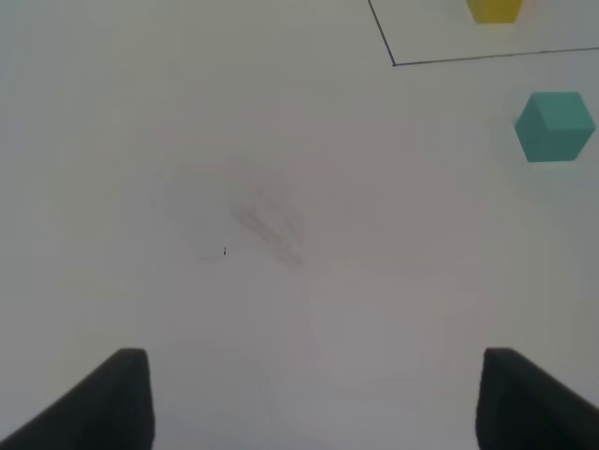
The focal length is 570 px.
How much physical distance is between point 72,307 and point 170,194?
0.11m

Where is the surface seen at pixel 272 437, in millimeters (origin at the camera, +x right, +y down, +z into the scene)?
(-19, 123, 337)

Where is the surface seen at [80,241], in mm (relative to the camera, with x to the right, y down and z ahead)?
(-158, 9, 404)

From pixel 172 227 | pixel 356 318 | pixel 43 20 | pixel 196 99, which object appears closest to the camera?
pixel 356 318

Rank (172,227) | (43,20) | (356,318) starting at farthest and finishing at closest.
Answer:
1. (43,20)
2. (172,227)
3. (356,318)

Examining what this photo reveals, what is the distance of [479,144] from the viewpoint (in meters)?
0.48

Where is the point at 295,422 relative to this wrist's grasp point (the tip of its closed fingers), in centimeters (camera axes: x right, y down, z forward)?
(-0.9, 8.6, 21.9)

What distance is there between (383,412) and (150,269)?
0.18 meters

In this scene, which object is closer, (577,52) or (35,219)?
(35,219)

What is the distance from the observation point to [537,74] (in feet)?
1.76

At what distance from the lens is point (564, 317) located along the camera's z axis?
394mm

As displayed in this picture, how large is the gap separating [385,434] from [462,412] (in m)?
0.24

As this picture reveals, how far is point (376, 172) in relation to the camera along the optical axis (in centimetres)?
45.8

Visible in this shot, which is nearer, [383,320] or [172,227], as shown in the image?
[383,320]

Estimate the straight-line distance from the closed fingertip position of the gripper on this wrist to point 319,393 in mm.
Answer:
241

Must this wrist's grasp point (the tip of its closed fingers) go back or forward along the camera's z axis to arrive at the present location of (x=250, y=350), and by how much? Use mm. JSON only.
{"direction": "forward", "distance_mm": 242}

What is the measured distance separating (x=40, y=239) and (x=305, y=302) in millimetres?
191

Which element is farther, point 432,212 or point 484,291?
point 432,212

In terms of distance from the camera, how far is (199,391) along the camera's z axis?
34.9cm

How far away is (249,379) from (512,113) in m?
0.33

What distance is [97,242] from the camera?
0.40 meters

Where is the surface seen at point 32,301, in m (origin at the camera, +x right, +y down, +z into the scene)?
(-0.178, 0.048, 0.375)

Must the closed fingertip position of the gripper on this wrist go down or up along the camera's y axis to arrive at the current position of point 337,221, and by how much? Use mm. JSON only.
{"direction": "up", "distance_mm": 35}

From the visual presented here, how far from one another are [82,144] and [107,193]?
0.181 ft

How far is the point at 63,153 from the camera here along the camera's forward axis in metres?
0.45

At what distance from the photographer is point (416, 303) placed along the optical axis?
393 mm

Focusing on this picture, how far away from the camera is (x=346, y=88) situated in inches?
20.16
